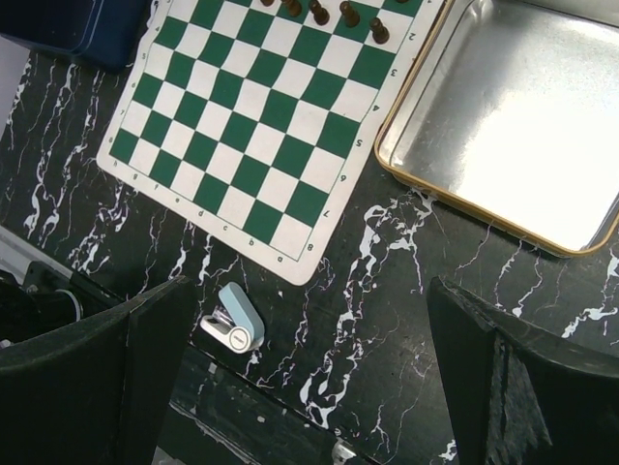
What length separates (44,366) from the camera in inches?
2.87

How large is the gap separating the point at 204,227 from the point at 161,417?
360 mm

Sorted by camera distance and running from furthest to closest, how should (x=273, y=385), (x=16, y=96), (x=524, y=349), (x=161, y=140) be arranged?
(x=16, y=96) > (x=161, y=140) > (x=273, y=385) > (x=524, y=349)

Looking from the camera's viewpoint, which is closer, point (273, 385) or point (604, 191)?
point (604, 191)

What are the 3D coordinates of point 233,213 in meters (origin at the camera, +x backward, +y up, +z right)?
(-0.455, 0.020, -0.081)

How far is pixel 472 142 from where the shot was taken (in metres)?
0.359

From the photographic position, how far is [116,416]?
9.6 cm

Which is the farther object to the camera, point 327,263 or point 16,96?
point 16,96

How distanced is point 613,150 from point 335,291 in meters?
0.260

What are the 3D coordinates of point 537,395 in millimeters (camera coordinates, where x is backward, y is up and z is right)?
(-70, -28, 40)

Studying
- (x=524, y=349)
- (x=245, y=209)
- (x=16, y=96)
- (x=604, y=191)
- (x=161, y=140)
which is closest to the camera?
(x=524, y=349)

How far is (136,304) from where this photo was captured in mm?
112

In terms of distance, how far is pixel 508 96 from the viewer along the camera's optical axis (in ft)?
1.148

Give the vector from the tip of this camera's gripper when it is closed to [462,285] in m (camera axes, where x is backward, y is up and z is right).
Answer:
(-0.206, -0.026, 0.133)

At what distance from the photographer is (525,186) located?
0.338 m

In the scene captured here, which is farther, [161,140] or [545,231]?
[161,140]

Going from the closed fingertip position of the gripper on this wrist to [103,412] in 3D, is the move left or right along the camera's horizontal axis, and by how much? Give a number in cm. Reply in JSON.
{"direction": "left", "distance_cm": 4.4}

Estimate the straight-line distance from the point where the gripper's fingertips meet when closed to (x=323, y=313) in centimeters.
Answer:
26.4

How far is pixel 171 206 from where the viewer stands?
0.491m

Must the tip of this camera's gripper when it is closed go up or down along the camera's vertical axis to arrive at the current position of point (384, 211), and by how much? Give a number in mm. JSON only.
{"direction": "up", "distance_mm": 38}

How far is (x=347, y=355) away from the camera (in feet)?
1.289

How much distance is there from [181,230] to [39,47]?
304mm

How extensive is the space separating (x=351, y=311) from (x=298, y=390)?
0.317 ft

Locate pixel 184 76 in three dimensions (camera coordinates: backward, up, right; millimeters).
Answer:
(-497, 182, -146)

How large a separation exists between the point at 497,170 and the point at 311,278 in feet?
0.645

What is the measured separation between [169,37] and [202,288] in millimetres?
303

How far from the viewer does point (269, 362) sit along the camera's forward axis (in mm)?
426
